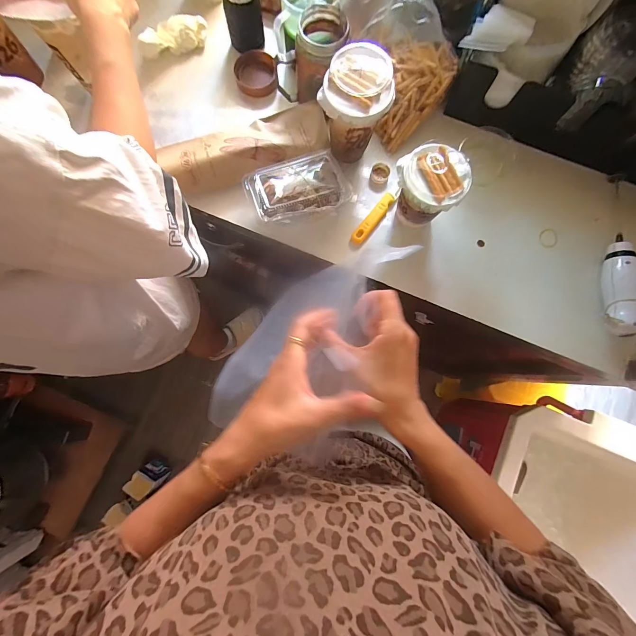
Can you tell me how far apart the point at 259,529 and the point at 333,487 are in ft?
0.238

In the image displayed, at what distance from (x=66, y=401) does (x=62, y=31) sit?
3.508 ft

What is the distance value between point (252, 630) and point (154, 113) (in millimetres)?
674

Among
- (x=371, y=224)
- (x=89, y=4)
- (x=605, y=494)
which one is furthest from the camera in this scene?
(x=605, y=494)

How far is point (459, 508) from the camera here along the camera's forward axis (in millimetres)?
296

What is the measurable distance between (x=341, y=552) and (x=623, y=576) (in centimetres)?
87.6

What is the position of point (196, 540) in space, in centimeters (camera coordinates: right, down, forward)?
(-8.7, 15.8, 23.3)

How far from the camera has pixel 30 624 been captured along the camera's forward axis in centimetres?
20.0

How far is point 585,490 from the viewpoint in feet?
2.562

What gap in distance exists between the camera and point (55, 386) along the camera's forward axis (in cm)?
109.9

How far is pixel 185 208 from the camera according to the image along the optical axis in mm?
371

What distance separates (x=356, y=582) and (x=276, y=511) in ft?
0.260

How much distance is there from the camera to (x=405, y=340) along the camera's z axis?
292mm

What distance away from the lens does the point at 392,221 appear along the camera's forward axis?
1.748 feet

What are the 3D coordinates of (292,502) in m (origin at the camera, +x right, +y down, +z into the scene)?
(-0.020, 0.146, 0.259)

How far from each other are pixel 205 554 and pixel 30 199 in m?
0.251

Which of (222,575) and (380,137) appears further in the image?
(380,137)

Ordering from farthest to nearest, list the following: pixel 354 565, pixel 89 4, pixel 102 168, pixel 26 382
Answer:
pixel 26 382, pixel 89 4, pixel 102 168, pixel 354 565

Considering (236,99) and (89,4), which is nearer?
(89,4)

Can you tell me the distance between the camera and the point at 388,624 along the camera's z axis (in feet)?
0.555

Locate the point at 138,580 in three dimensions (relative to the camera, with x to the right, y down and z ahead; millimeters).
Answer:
(-121, 177, 221)

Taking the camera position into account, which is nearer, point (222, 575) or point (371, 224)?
point (222, 575)

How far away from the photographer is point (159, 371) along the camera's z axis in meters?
1.168
